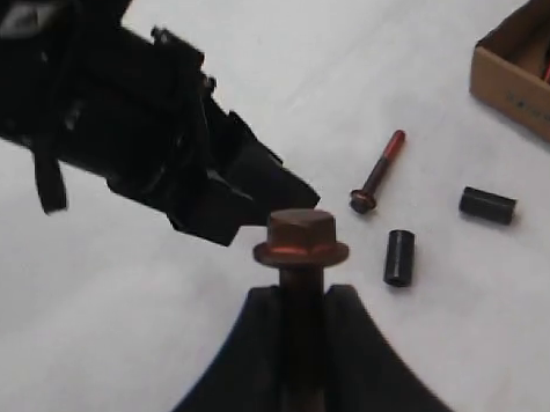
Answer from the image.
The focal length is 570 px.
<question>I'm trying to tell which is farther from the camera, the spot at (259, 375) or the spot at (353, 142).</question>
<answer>spot at (353, 142)</answer>
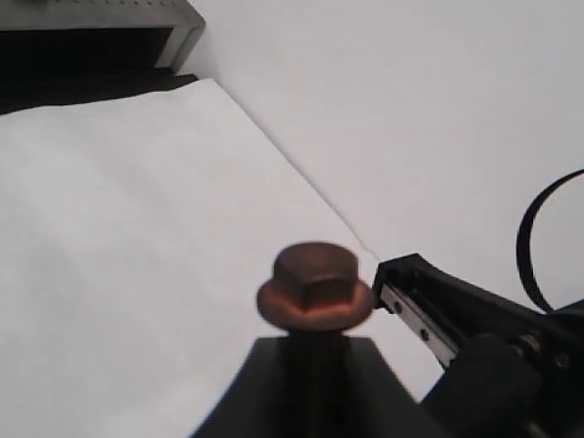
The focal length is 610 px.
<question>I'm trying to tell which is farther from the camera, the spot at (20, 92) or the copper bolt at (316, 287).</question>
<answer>spot at (20, 92)</answer>
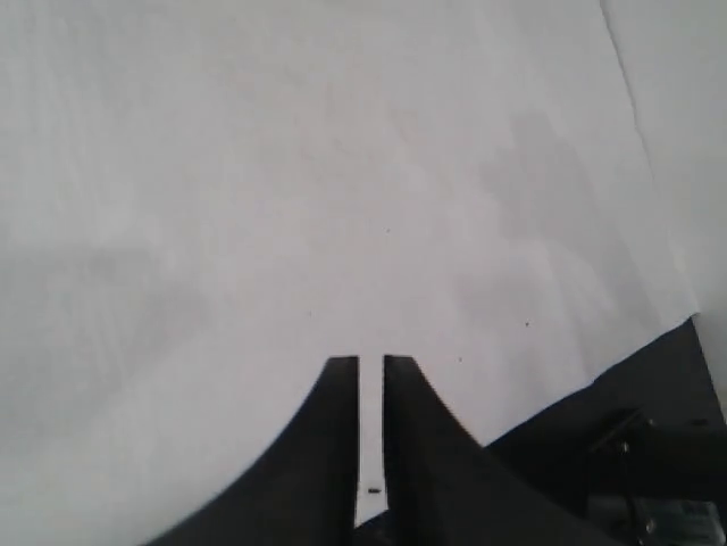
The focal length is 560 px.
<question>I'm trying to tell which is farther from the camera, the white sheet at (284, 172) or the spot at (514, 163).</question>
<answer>spot at (514, 163)</answer>
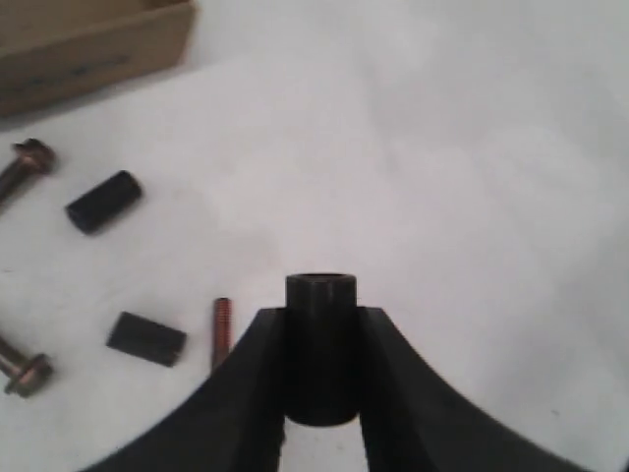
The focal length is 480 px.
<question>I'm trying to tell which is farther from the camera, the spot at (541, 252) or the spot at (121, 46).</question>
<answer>spot at (541, 252)</answer>
